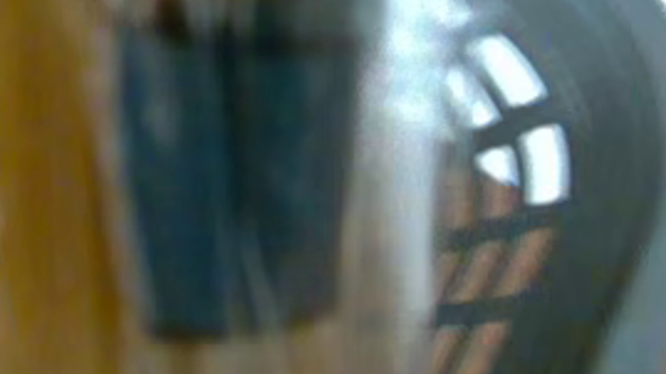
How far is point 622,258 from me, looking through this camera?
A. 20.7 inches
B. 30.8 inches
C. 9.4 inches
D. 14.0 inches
C. 9.4 inches
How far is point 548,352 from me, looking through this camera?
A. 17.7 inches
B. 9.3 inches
B. 9.3 inches
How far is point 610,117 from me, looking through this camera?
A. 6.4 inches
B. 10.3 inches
B. 10.3 inches
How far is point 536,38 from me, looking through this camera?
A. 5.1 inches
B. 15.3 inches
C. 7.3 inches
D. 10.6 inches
D. 10.6 inches
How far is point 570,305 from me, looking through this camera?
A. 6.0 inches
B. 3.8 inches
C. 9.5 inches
C. 9.5 inches
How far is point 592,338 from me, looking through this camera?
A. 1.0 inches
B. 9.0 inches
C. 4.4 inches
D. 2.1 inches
B. 9.0 inches
